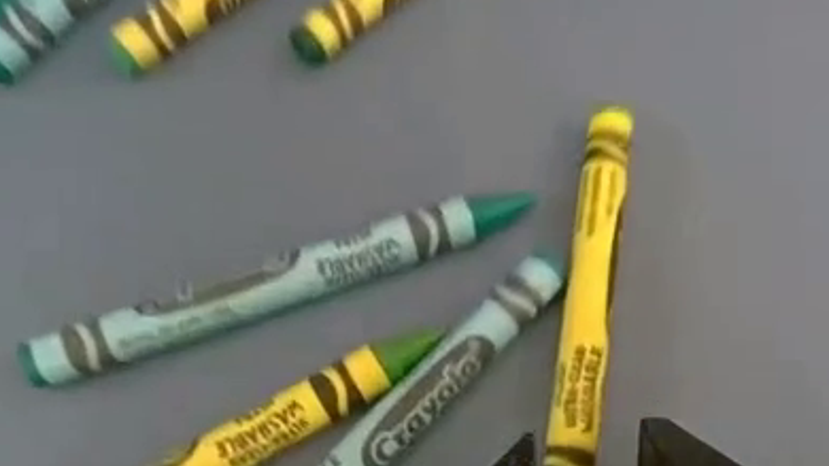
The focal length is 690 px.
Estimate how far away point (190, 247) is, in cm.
12.7
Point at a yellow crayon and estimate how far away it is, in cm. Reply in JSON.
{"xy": [336, 390], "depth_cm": 11.5}
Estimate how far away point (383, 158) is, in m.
0.135
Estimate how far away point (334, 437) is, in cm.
11.7
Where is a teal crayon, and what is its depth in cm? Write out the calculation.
Location: (322, 269)
Endpoints: (25, 369), (533, 198)
Apparent size = sqrt((533 - 25)^2 + (369 - 198)^2) = 536 px
Real size ≈ 9.3 cm
Depth = focal length * real size / apparent size = 690 * 9.3 / 536 = 12.0 cm
